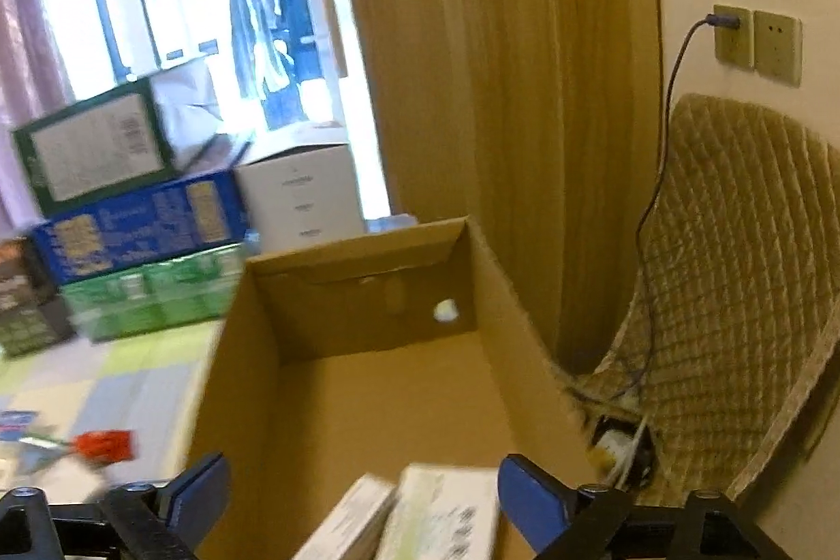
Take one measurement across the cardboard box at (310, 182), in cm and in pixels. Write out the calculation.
Actual span: about 12.7 cm
Endpoints: (244, 196), (355, 174)
Apparent span = sqrt((355 - 244)^2 + (196 - 174)^2) = 113 px
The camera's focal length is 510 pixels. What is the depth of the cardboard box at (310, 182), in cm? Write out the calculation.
Depth = focal length * actual span / apparent span = 510 * 12.7 / 113 = 57.3 cm
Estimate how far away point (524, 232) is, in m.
0.809
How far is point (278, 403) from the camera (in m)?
0.471
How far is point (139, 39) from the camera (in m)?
1.347
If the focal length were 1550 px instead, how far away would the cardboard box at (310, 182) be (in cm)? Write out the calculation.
Depth = focal length * actual span / apparent span = 1550 * 12.7 / 113 = 174.2 cm
